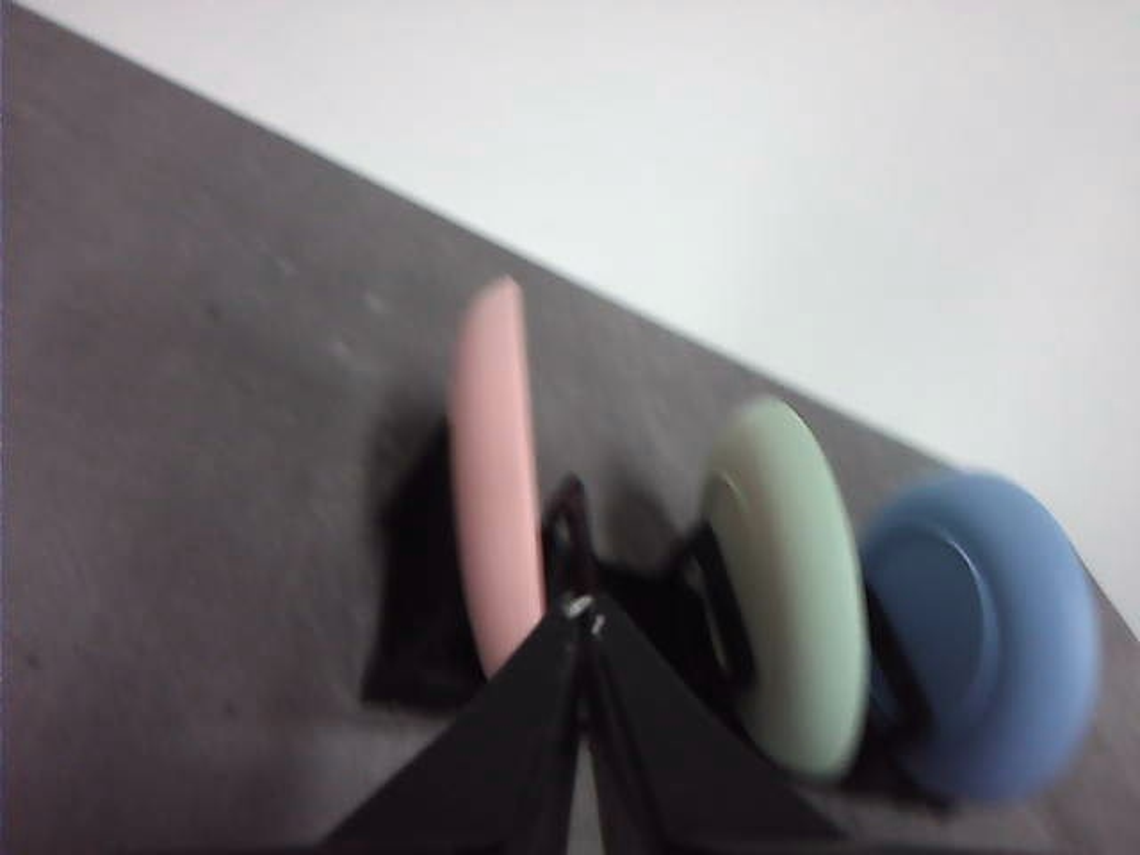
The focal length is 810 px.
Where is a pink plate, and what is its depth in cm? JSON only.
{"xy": [496, 472], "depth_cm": 27.8}
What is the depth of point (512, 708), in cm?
8.9
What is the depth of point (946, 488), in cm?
47.6
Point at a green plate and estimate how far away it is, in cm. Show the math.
Position in the image: (791, 579)
Opposite edges: (755, 402), (825, 778)
Span in pixels = √((825 - 755)² + (778 - 402)²) = 382 px
Physical span ≈ 18.0 cm
Distance = focal length · physical span / span in pixels = 810 · 18.0 / 382 = 38.2 cm
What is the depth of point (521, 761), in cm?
7.9
